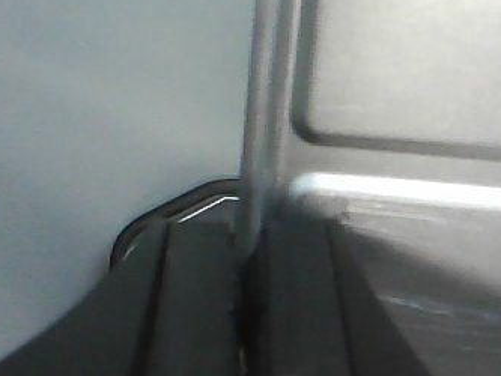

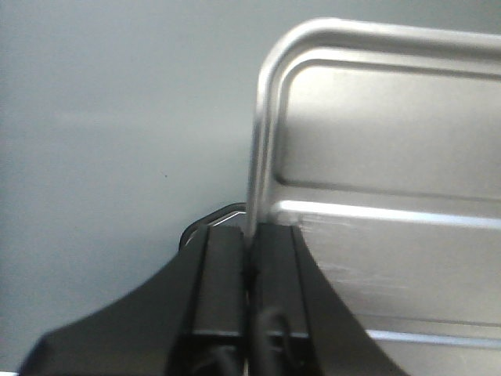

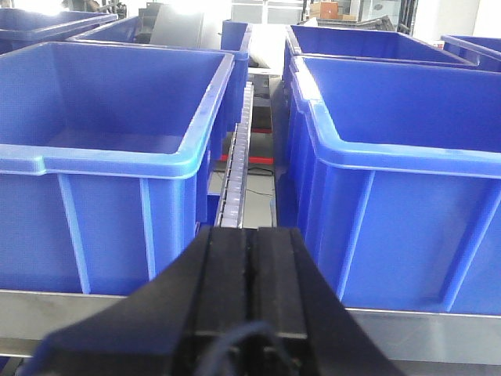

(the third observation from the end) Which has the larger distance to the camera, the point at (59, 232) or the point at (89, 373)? Looks like the point at (59, 232).
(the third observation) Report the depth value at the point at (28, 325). I'd say 390 millimeters.
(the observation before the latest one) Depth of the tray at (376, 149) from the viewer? Roughly 131 millimeters from the viewpoint.
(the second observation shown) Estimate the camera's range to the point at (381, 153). Looks like 131 millimeters.
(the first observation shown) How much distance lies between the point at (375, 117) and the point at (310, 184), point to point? I'd say 16 millimeters.
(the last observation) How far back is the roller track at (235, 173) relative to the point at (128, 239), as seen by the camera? Roughly 276 millimeters farther from the camera.
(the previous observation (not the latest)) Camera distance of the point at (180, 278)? Approximately 88 millimeters.
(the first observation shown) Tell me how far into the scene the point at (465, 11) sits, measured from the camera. I'd estimate 120 millimeters.
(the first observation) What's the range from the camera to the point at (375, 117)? I'd estimate 124 millimeters.
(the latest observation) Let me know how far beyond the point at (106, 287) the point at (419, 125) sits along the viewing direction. 294 millimeters, approximately.
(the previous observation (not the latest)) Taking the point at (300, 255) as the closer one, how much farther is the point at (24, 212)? The point at (24, 212) is farther by 813 millimeters.
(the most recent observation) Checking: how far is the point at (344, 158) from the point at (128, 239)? Looks like 191 millimeters.
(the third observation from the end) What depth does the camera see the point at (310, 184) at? Approximately 128 millimeters.
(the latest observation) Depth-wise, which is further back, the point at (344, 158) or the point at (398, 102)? The more distant is the point at (398, 102).
